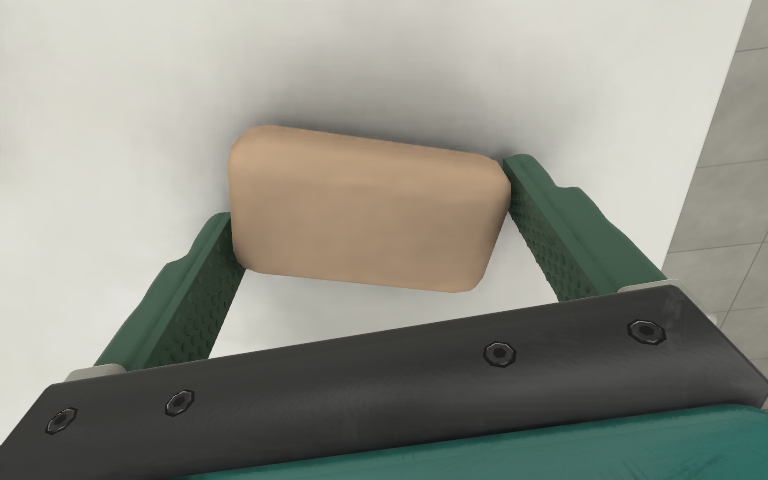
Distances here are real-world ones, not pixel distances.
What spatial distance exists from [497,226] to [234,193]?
82 mm

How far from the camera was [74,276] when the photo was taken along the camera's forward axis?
17.6cm

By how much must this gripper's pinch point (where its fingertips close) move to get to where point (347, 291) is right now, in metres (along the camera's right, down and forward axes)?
(-0.012, 0.036, 0.033)

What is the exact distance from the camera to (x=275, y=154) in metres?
0.114

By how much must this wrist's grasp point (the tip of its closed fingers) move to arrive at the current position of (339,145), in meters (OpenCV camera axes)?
(-0.008, -0.016, -0.033)

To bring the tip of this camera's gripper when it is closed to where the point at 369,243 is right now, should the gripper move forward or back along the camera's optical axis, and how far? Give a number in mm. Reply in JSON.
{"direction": "back", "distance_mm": 25}

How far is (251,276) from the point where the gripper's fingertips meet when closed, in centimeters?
6.7

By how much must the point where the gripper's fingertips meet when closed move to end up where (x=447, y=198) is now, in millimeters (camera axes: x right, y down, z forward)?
(24, 0, -32)

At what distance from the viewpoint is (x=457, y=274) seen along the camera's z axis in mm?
136

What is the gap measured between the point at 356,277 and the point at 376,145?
0.045 m

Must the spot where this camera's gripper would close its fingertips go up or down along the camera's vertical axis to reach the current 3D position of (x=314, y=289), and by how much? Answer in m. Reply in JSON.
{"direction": "down", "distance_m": 0.035}

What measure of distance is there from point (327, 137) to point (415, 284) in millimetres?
57

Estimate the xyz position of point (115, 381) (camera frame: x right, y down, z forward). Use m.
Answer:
(-0.047, 0.025, 0.070)

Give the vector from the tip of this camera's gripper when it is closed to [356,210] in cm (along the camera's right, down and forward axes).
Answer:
(-0.3, 0.4, -3.1)

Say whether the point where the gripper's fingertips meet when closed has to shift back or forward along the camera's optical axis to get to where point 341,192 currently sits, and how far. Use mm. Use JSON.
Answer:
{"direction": "back", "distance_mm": 35}

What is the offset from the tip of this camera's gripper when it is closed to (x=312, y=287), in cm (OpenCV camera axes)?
(-2.7, 3.4, 3.1)

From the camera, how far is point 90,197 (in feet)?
0.508

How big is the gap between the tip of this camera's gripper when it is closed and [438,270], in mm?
37

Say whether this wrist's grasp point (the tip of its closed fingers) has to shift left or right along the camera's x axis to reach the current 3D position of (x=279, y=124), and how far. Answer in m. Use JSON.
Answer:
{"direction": "left", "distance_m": 0.032}

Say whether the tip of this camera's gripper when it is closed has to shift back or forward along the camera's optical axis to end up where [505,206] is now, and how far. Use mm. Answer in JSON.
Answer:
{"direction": "back", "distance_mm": 28}
